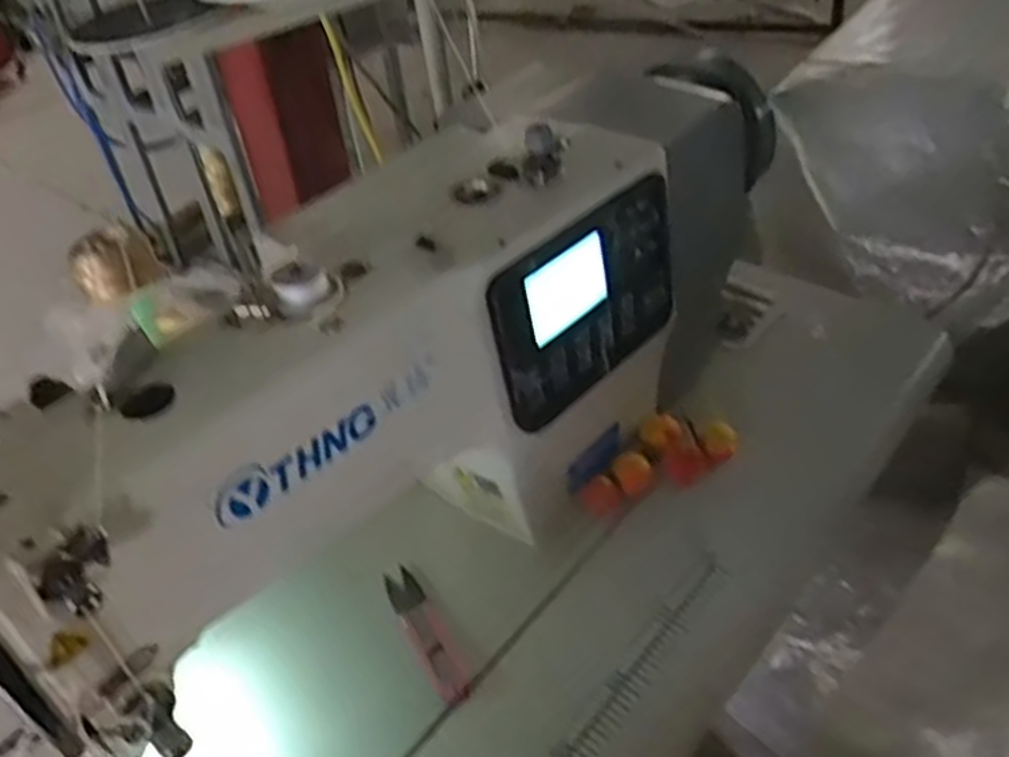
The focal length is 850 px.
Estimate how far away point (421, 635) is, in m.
0.51
